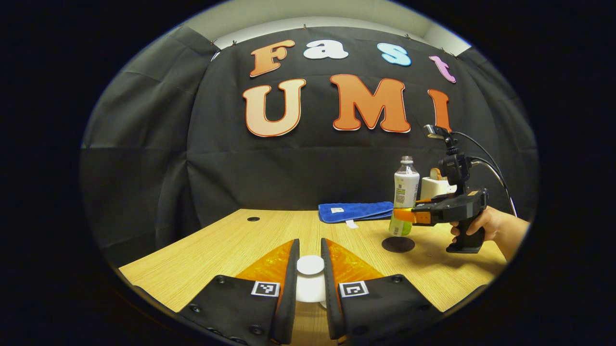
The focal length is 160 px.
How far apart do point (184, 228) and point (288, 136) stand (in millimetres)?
730

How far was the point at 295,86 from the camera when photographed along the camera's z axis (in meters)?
0.60

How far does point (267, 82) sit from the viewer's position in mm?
603

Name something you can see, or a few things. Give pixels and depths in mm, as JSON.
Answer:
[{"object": "folded blue cloth", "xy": [355, 211], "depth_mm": 587}, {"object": "small white teacup lid knob", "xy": [310, 265], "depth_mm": 98}, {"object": "light wooden bench", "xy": [231, 249], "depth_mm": 347}, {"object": "coaster", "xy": [398, 244], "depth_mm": 333}]

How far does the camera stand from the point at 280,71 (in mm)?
590

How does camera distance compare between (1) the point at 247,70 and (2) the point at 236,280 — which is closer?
(2) the point at 236,280

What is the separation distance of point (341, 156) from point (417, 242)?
0.48 metres

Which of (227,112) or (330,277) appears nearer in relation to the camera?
(330,277)

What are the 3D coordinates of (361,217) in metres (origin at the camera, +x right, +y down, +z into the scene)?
(0.205, 0.181, 0.549)

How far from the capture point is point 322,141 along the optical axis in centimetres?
63.8

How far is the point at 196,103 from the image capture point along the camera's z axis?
1.884ft

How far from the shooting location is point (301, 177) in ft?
2.23

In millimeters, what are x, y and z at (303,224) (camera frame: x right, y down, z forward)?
(-17, 207, 557)

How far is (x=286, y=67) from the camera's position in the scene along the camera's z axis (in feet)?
1.92

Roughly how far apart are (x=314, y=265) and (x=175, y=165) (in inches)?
30.10

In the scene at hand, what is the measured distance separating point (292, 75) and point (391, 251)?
0.87m

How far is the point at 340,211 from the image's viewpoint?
606 millimetres
